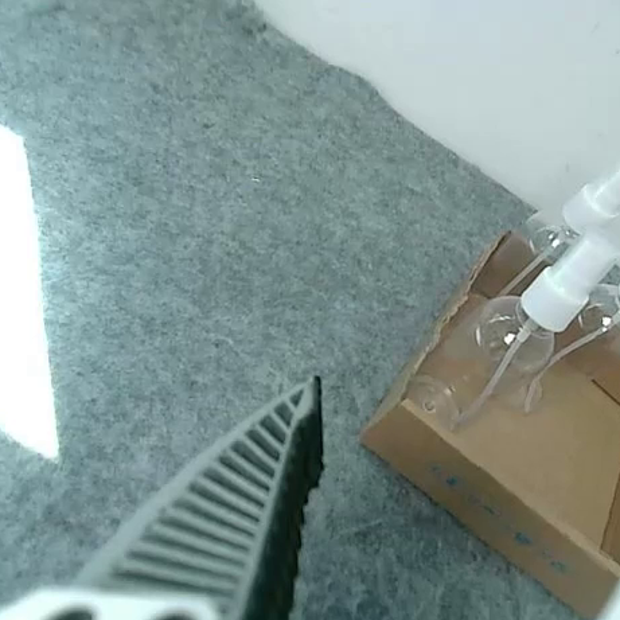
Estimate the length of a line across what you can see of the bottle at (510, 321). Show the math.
True size ≈ 4.1 cm
Opposite edges: (487, 303), (551, 353)
Apparent size = √((551 - 487)² + (353 - 303)²) = 81 px
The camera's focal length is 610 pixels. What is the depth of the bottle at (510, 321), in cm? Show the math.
Distance = focal length · true size / apparent size = 610 · 4.1 / 81 = 30.9 cm
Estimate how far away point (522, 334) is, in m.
0.281
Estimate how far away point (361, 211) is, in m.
0.417
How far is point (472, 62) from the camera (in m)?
0.452
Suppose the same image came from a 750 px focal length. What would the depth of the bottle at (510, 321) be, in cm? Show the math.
Distance = focal length · true size / apparent size = 750 · 4.1 / 81 = 38.0 cm
